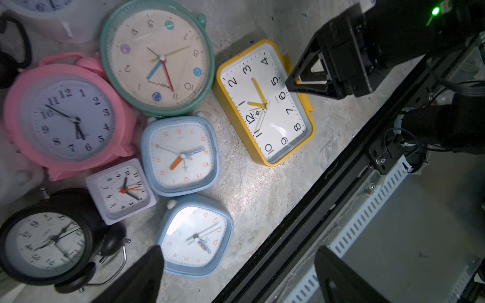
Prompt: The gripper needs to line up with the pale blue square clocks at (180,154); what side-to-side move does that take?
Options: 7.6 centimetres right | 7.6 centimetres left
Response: 7.6 centimetres left

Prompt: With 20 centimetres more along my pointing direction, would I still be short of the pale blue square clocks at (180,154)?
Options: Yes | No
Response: No

